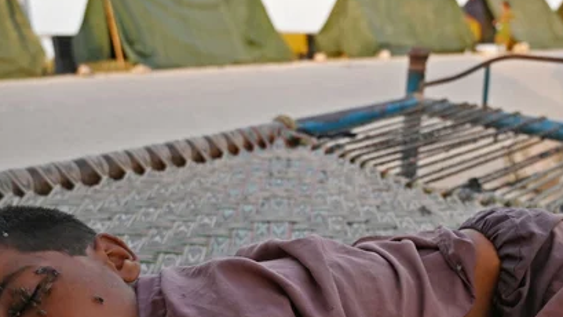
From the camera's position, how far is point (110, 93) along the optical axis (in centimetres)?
476

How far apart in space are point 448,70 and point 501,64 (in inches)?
25.4

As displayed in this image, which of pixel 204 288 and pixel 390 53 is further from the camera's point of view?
pixel 390 53

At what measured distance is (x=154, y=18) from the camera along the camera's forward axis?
6966 mm

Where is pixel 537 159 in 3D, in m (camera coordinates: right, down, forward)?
(0.86, 0.00, 1.98)

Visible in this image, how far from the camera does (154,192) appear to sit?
1.80 meters

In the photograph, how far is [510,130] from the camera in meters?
2.30

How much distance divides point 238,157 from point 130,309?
1465mm

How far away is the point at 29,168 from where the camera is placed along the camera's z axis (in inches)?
67.7

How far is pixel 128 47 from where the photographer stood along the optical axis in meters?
6.80

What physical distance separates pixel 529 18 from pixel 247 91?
7634mm

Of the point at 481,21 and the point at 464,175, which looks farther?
the point at 481,21

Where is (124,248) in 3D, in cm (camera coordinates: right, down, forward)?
(-21, 12, 85)

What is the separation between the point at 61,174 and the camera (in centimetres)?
176

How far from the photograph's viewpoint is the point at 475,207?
1682mm

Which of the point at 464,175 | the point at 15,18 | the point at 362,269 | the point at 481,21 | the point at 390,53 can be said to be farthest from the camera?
the point at 481,21

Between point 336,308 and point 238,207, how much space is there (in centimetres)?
98

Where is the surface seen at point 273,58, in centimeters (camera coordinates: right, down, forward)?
(-8, -126, 807)

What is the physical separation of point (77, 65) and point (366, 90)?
3279 mm

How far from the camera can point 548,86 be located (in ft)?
20.2

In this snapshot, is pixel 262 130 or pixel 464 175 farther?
pixel 464 175

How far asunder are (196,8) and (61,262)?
708 cm

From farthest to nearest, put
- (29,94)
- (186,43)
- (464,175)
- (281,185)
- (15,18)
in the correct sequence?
(186,43)
(15,18)
(29,94)
(464,175)
(281,185)
